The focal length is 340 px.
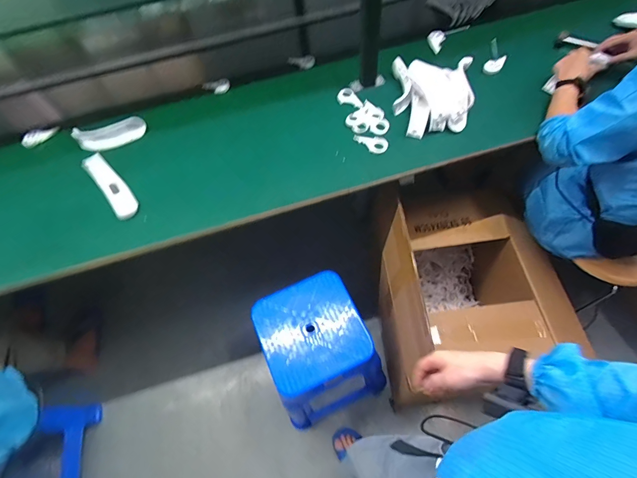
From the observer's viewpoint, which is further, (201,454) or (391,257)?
(201,454)

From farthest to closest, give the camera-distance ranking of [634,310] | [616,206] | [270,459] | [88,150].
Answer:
[634,310], [270,459], [88,150], [616,206]

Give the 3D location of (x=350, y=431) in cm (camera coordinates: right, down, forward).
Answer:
(11.8, 71.1, 126.9)

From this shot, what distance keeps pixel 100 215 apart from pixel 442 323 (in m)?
0.987

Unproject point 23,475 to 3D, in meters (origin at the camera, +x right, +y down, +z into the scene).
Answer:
(-0.918, 0.735, 1.067)

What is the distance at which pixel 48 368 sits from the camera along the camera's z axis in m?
1.203

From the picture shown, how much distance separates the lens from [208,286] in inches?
61.91

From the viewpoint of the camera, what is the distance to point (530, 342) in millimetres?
934

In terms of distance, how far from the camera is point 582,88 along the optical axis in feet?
3.058

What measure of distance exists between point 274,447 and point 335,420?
0.811 feet

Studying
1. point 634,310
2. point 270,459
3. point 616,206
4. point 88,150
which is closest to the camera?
point 616,206

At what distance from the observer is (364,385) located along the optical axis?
115.1 cm

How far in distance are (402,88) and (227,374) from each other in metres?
1.238

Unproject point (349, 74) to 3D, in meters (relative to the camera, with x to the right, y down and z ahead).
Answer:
(0.100, -0.518, 1.083)

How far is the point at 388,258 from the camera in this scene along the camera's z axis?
1065 mm

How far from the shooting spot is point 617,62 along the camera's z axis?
1.051 m

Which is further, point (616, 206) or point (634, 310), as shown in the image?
point (634, 310)

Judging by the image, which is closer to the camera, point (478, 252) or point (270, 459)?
point (270, 459)

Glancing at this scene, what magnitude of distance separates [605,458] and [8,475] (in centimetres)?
149.5

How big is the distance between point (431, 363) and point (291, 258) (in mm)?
1114

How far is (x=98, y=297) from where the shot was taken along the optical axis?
139.8 centimetres

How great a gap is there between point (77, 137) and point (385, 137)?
91.2 cm

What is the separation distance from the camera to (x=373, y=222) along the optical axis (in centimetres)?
148.8
